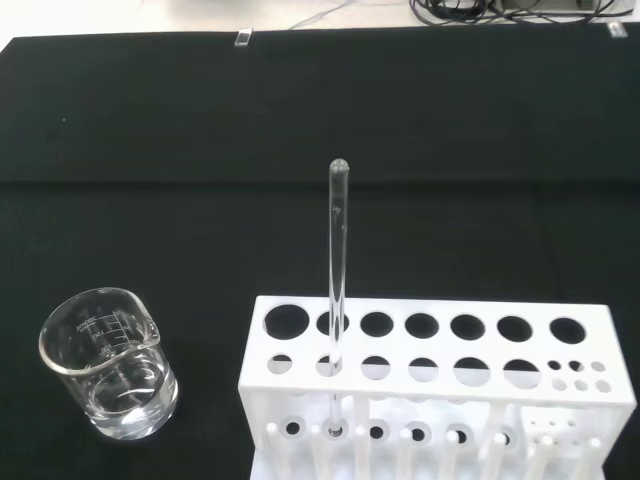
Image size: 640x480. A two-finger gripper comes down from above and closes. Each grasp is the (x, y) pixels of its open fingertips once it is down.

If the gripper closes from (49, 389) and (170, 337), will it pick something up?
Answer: Yes

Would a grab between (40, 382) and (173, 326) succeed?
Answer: Yes

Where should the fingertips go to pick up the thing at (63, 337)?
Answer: [[41, 390], [168, 320]]

